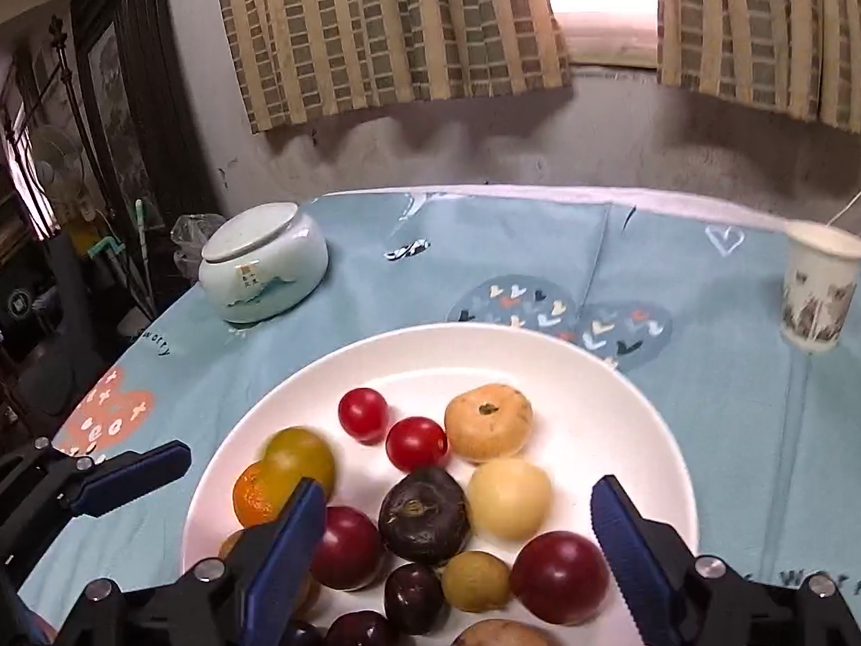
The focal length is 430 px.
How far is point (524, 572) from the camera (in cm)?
14.9
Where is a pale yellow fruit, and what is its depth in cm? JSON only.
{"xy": [510, 489], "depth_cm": 17.7}
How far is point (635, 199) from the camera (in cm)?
42.1
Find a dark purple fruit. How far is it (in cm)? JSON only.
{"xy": [360, 642], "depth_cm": 14.0}
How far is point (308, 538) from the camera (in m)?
0.100
